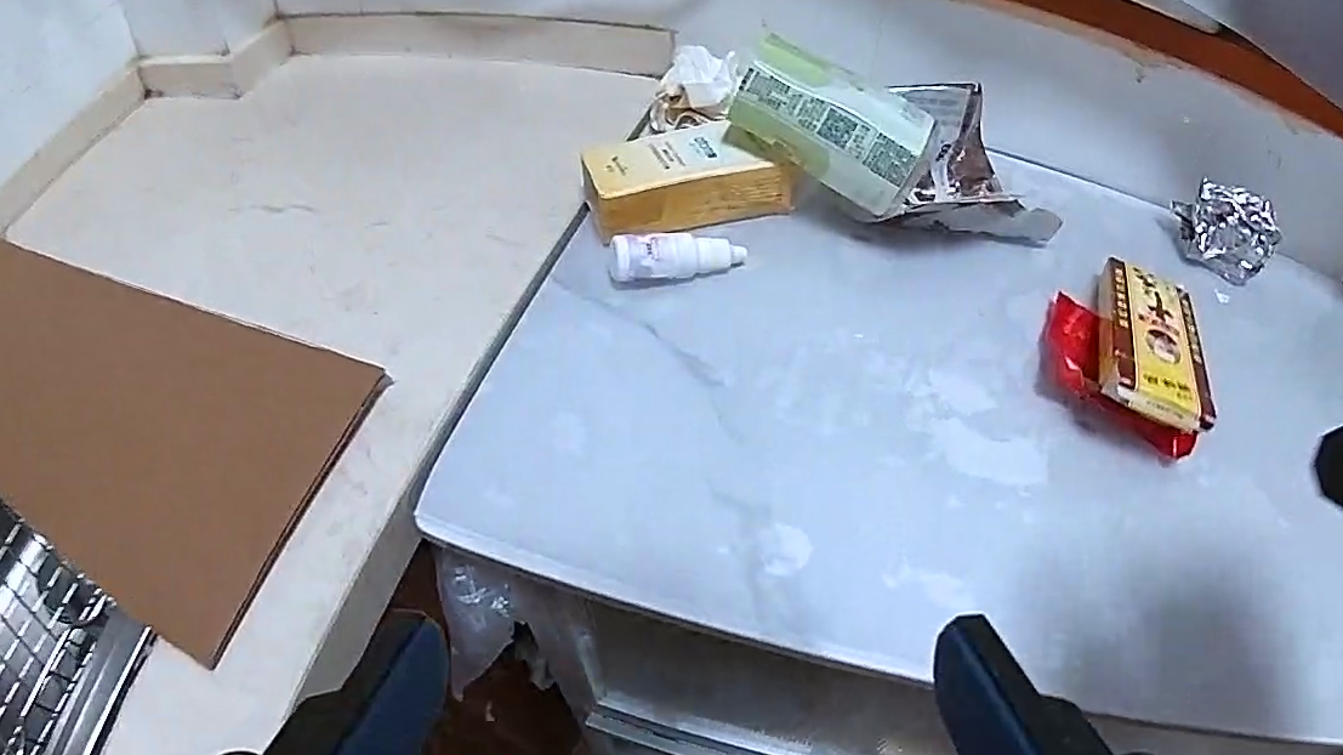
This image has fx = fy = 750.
**To approach the foil ball from the side facing the silver wrapper near (x=957, y=185), do I come in from the left or right, in the camera view?**
Left

**Working up from the photo's lower edge, would the small white bottle near (x=672, y=257) be met sooner than the green pack?**
Yes

**Suppose the foil ball slid a tiny bit left within the picture. Would its on-screen distance from the silver wrapper near (x=957, y=185) grow?**
No

**When swapping the green pack and the red wrapper near (x=1073, y=361), which object travels toward the right of the frame: the red wrapper near (x=1073, y=361) or the green pack?**
The green pack

**Is this statement true or false: the red wrapper near (x=1073, y=361) is not to the left of the green pack?**
True

